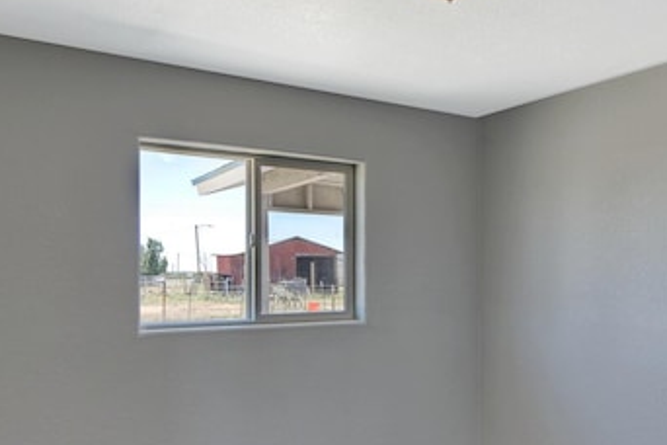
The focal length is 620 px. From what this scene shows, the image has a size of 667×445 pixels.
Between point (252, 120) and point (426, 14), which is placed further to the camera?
point (252, 120)

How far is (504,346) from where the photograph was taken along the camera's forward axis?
3.56 m

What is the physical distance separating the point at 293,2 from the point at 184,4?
389mm

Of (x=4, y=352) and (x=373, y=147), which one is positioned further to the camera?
(x=373, y=147)

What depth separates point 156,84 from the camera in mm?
2894

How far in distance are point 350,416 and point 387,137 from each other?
60.6 inches

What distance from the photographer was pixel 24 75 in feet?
8.67

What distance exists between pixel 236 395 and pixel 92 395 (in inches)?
25.4

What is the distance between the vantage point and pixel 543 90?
326 cm

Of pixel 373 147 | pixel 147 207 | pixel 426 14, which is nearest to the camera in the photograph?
pixel 426 14

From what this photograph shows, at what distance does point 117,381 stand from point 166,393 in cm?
22

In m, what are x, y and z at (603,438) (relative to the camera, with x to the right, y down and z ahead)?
(1.33, 1.06, 2.93)

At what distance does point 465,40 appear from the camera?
2575 mm

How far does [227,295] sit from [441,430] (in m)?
1.51

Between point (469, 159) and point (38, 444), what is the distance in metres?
2.70

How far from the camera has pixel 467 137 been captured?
379 cm

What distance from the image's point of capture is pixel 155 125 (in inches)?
113

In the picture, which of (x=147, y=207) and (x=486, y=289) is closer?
(x=147, y=207)

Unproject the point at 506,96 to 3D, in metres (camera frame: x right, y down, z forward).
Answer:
(0.93, -0.67, 3.37)

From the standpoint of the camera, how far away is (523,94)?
10.9 ft

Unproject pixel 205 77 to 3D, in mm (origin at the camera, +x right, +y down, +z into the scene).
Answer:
(-589, -669, 3014)

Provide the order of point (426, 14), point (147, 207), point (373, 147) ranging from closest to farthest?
point (426, 14) → point (147, 207) → point (373, 147)

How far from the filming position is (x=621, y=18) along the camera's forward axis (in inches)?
91.9
